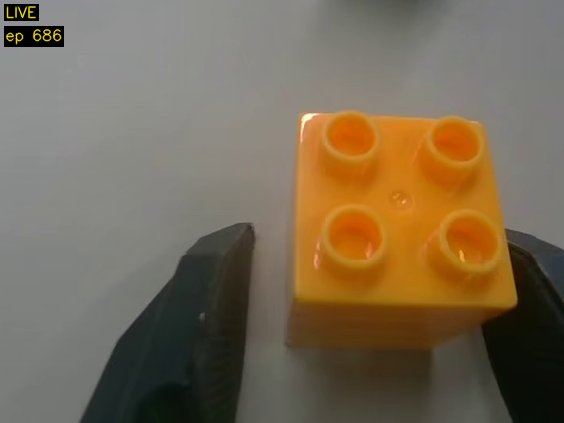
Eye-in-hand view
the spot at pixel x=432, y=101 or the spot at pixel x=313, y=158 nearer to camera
In this photo, of the spot at pixel x=432, y=101 and the spot at pixel x=313, y=158, the one closer to the camera is the spot at pixel x=313, y=158.

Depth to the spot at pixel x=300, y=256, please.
Along the camera's viewing axis, the spot at pixel x=300, y=256 is 72 millimeters out.

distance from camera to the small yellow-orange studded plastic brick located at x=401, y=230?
The distance between the lens and the small yellow-orange studded plastic brick located at x=401, y=230 is 74 millimeters.

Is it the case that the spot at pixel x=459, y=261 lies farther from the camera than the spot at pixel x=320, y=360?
No.

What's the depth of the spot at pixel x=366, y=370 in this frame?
The spot at pixel x=366, y=370 is at a depth of 90 millimeters.

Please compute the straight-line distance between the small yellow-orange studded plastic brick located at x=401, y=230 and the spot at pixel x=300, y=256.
The distance separating the small yellow-orange studded plastic brick located at x=401, y=230 and the spot at pixel x=300, y=256 is roughly 16 millimeters.

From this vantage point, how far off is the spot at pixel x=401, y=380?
The estimated depth of the spot at pixel x=401, y=380 from the camera is 89 millimeters.

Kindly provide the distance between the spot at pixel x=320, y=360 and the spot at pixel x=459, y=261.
The estimated distance from the spot at pixel x=459, y=261 to the spot at pixel x=320, y=360 is 38 millimeters.

